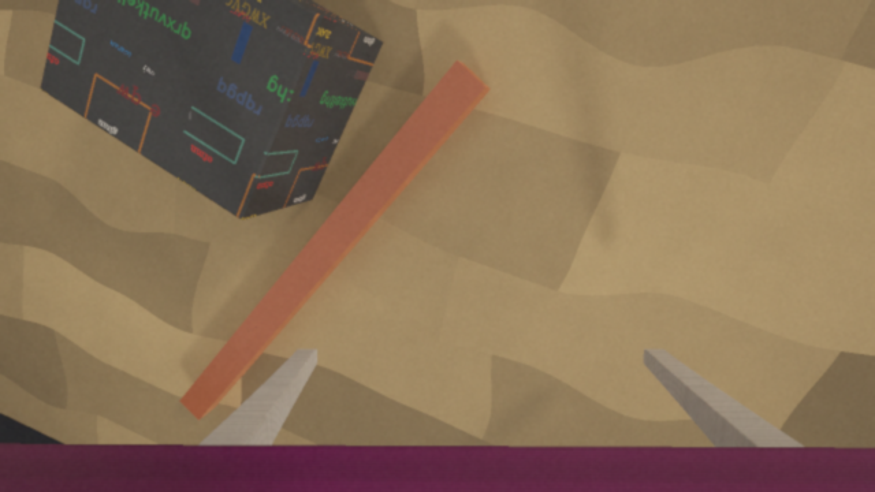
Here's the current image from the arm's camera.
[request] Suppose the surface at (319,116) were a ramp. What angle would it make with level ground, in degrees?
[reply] 90
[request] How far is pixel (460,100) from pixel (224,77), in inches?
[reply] 2.7
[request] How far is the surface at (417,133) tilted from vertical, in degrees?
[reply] 90
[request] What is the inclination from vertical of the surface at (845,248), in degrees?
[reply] 90
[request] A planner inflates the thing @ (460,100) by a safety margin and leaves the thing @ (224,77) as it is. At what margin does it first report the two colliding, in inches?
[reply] 0.4
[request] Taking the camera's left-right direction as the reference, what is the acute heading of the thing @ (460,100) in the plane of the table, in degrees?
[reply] 48
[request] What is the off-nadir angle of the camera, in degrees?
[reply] 21
